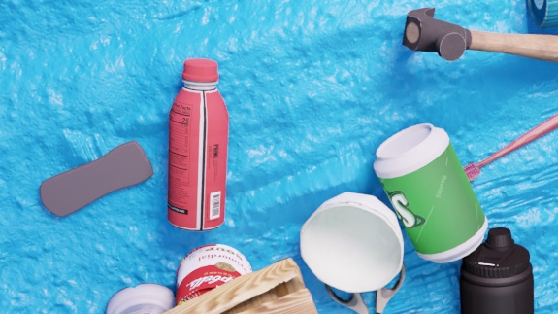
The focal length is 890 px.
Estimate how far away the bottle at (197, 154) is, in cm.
93.7
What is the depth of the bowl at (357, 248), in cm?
99.3
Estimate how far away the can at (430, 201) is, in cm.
98.2
